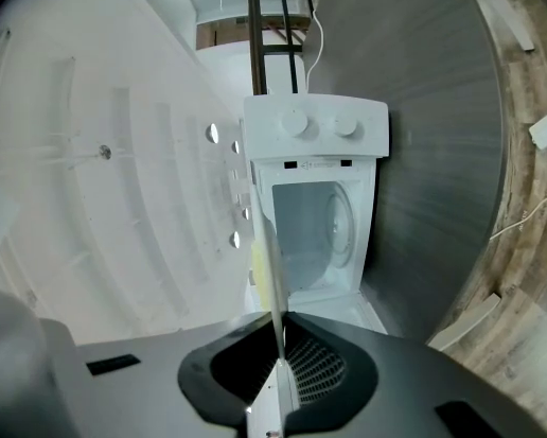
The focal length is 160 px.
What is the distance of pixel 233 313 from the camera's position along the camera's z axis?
4.31m

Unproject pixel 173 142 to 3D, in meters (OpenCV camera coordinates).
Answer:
(-2.999, -2.335, 4.274)

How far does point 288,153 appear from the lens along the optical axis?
0.866 ft

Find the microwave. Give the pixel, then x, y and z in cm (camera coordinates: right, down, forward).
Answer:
(317,136), at (7.3, -14.4, 25.8)

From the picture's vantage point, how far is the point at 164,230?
3822 mm

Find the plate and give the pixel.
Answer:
[267,266]

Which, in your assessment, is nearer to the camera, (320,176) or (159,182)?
(320,176)

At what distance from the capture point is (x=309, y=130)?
25.5cm

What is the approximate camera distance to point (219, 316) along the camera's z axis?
13.254ft

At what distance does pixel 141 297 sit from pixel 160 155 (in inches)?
138.94

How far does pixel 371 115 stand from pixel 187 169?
228.92 inches

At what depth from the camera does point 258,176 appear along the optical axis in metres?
0.24

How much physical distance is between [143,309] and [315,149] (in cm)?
408.5

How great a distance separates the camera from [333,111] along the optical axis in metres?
0.25

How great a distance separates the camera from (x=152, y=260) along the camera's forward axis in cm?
321.5

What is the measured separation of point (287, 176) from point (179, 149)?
5.67 meters

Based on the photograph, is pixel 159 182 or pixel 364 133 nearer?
pixel 364 133

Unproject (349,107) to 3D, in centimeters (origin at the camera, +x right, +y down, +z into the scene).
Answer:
(13.2, -20.4, 24.5)
